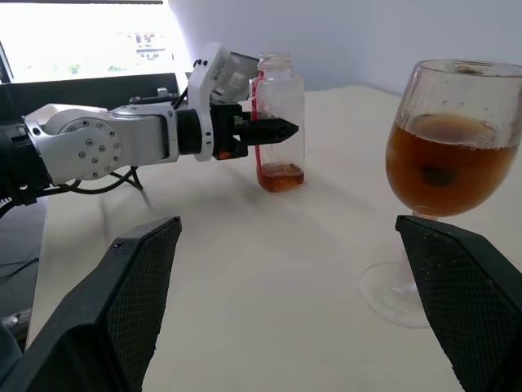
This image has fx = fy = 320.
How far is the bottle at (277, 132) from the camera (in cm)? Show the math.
True size ≈ 15.9 cm
Edge pixels: (276, 53), (278, 191)
Size in the image = sqrt((278 - 276)^2 + (191 - 53)^2) = 138 px
Depth = focal length * true size / size in the image = 320 * 15.9 / 138 = 36.9 cm
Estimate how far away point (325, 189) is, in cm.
40.5
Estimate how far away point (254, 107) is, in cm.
35.5
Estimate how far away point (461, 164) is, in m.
0.175
